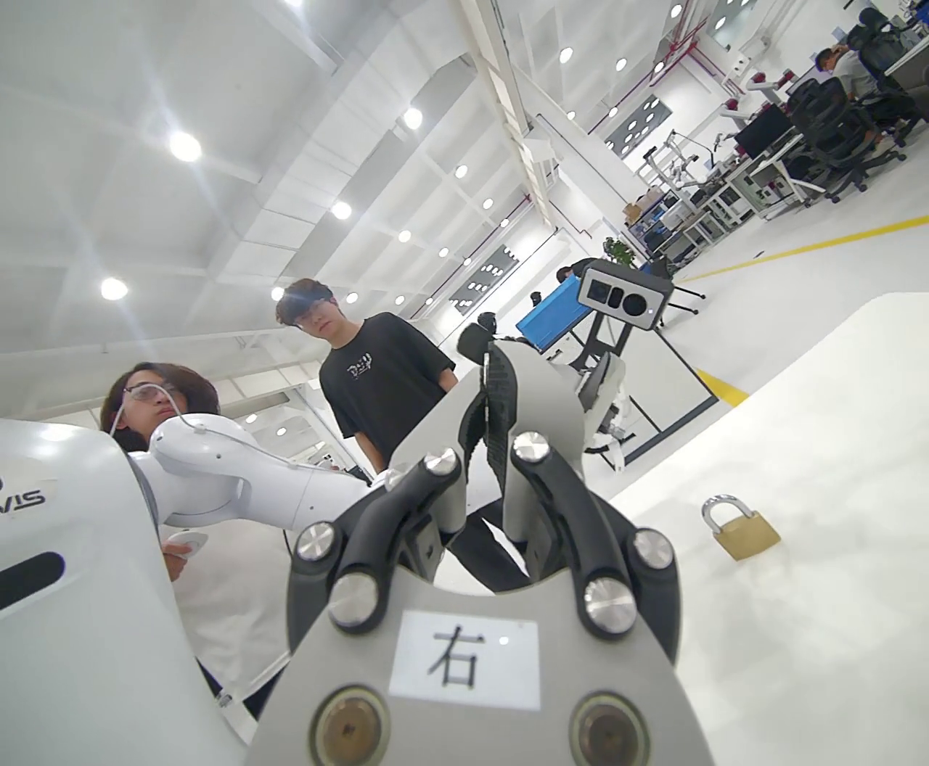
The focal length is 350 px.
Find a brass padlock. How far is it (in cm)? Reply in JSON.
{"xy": [739, 526], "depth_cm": 29.3}
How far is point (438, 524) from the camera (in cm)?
9.6
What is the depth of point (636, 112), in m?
6.001
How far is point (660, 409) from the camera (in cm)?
200.8
